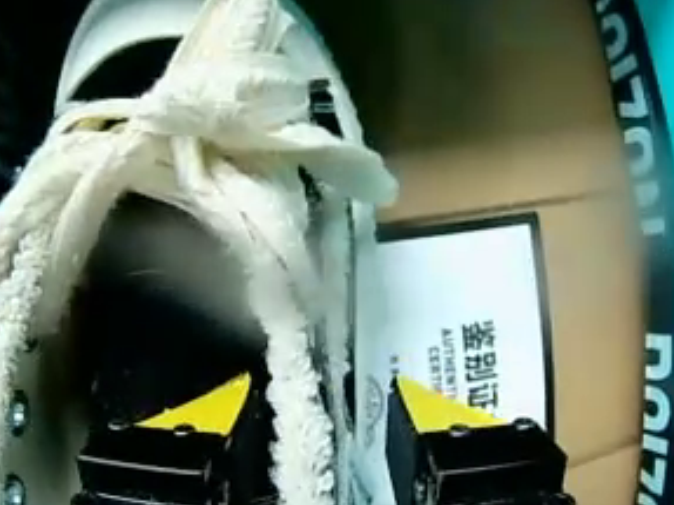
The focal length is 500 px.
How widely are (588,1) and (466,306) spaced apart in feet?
0.48

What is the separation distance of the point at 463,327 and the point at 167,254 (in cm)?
11.5

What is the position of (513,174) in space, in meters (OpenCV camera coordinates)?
(0.068, -0.029, 0.181)

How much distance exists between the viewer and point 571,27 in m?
0.18

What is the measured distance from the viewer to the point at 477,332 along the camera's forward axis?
18.1 cm

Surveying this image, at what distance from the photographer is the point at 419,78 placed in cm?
18.0

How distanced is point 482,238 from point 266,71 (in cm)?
11.5

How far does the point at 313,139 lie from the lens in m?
0.10

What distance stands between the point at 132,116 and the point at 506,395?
16.2 centimetres

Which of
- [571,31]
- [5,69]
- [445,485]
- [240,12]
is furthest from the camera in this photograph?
[571,31]

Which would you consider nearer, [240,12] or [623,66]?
[240,12]

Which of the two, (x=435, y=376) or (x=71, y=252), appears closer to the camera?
(x=71, y=252)

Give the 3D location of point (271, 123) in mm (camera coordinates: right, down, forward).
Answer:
(-13, -25, 93)

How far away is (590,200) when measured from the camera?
7.14 inches

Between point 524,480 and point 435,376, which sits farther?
point 435,376

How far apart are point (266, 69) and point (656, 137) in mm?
152

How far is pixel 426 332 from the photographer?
0.18 metres

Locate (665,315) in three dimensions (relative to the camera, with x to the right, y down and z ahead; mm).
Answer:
(128, 28, 163)

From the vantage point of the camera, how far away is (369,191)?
128mm

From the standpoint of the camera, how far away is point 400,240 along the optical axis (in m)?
0.18

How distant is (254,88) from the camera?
9.2 centimetres

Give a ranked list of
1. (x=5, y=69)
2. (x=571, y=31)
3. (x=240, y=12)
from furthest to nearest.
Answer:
1. (x=571, y=31)
2. (x=5, y=69)
3. (x=240, y=12)

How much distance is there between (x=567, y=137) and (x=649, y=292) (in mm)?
72
